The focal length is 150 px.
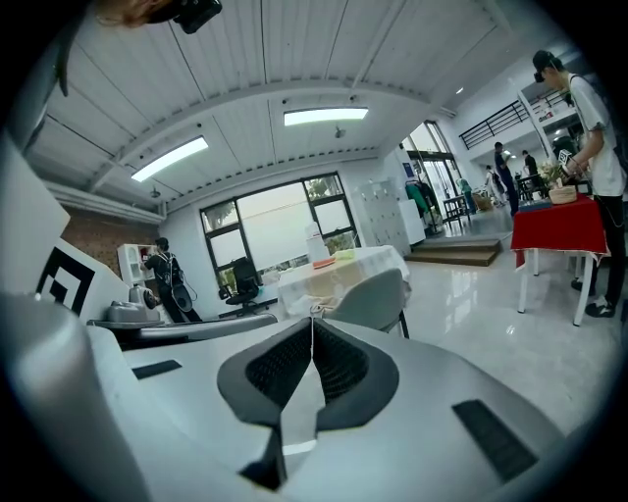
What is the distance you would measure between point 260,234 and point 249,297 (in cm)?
143.1

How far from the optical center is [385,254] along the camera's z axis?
0.891 m

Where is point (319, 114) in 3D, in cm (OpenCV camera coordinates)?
(7.4, -168.5, 148.1)

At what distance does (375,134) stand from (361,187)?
4.476 feet

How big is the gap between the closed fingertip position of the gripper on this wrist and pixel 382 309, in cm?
58.1

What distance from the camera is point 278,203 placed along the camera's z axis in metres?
3.348

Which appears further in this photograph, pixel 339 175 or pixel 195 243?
pixel 339 175

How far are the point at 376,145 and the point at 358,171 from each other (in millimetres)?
874

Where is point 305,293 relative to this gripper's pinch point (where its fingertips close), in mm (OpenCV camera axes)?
(-36, 202, 685)

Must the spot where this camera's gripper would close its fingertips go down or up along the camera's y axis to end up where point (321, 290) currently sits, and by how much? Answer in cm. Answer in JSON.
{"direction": "down", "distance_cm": 18.9}

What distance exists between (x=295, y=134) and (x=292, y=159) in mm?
781

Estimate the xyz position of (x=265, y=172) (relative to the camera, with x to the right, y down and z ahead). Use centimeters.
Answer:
(-105.1, -165.6, 293.4)

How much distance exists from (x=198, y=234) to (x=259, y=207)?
1.526 m

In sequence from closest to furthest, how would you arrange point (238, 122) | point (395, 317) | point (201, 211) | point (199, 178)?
point (395, 317)
point (238, 122)
point (199, 178)
point (201, 211)

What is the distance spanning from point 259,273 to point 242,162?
236.6 cm

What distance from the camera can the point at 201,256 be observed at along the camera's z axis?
277.8cm

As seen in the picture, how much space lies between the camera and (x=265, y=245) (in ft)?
10.724

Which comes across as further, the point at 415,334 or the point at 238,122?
the point at 238,122

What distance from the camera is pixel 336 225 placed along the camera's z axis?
357.1 cm

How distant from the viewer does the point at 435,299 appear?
51.32 inches

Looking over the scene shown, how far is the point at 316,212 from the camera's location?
349.6cm

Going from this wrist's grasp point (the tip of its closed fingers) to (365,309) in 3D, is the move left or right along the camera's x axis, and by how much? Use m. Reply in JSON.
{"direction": "right", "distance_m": 0.218}

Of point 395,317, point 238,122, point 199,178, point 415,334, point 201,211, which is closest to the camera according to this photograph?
point 395,317

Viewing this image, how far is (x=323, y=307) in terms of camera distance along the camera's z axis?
0.684 meters

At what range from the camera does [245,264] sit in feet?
9.202

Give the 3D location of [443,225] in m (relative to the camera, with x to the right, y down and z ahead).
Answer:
(3.526, -0.590, 3.233)

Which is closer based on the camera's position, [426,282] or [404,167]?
[426,282]
